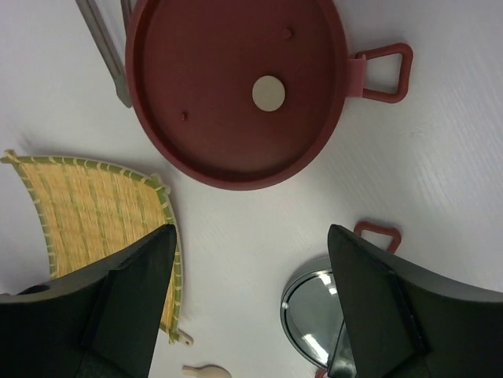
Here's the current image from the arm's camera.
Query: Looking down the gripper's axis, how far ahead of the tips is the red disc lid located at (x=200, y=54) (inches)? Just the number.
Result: 4.4
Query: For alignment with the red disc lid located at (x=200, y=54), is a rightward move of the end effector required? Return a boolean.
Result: false
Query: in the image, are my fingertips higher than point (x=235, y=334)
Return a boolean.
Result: true
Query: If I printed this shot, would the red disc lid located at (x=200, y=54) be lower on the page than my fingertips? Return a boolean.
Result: false
